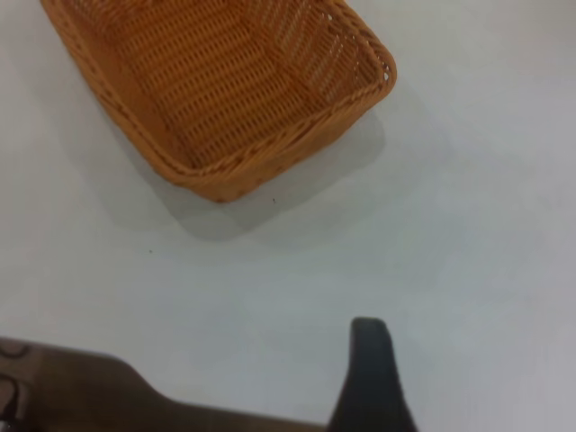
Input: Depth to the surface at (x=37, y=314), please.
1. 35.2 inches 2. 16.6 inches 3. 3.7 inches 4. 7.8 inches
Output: 2
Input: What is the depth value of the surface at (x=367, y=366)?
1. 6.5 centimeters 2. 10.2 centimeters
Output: 2
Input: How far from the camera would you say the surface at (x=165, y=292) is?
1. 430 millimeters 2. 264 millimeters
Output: 1
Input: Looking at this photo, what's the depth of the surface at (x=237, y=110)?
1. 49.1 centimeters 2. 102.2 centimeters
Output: 1
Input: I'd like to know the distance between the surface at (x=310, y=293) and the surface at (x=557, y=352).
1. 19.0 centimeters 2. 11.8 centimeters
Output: 1
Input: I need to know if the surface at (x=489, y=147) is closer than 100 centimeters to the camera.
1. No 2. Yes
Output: 2
